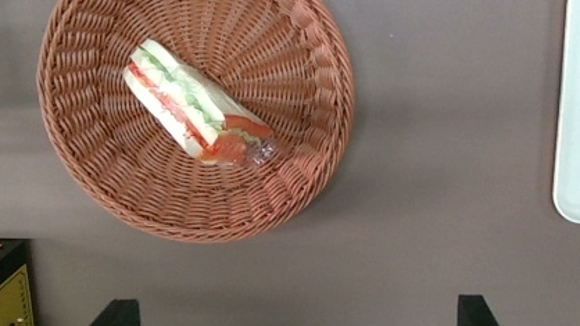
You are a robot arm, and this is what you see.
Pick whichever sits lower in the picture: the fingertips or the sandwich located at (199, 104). In the picture, the fingertips appear lower than the sandwich located at (199, 104).
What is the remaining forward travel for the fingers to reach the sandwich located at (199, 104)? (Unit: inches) 11.7in along the approach axis.
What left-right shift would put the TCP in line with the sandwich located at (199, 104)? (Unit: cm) 10.1cm left, approximately.
